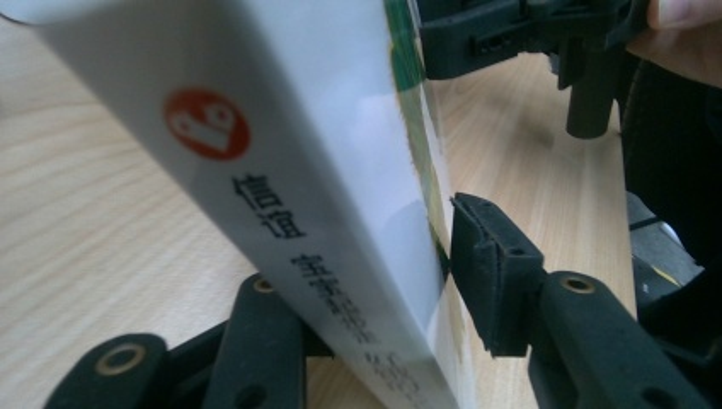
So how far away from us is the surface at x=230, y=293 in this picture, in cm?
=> It's 12.2cm away.
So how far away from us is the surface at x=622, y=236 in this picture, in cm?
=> It's 21.4cm away.
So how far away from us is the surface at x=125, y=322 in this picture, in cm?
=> It's 10.7cm away.
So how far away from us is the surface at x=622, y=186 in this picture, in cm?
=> It's 25.3cm away.
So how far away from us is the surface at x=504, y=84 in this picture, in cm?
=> It's 30.2cm away.
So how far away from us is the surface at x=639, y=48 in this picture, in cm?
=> It's 22.0cm away.
